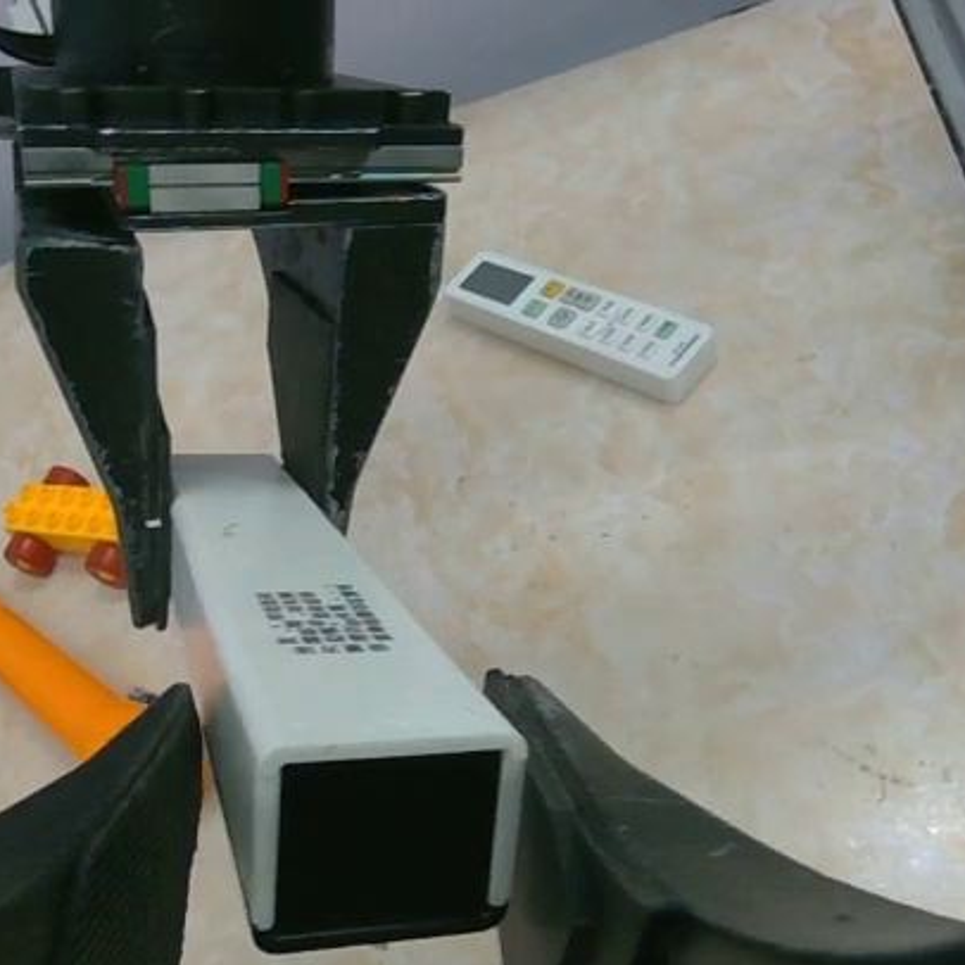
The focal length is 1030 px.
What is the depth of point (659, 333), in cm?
47.6
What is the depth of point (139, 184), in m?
0.177
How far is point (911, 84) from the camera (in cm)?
52.2
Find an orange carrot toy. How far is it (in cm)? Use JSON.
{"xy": [60, 690], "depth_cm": 48.3}
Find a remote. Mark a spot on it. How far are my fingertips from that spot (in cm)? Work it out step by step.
Where the fingertips would meet: pixel (354, 704), depth ≈ 14.9 cm
Remote: pixel (600, 331), depth ≈ 49.2 cm
Ahead = object depth − fingertip depth = 49.2 − 14.9 = 34.3 cm
Right of the fingertips ≈ 11.8 cm
Down from the fingertips ≈ -13.4 cm
Distance = √(ahead² + right² + down²) = √(34.3² + 11.8² + (-13.4)²) = 38.7 cm
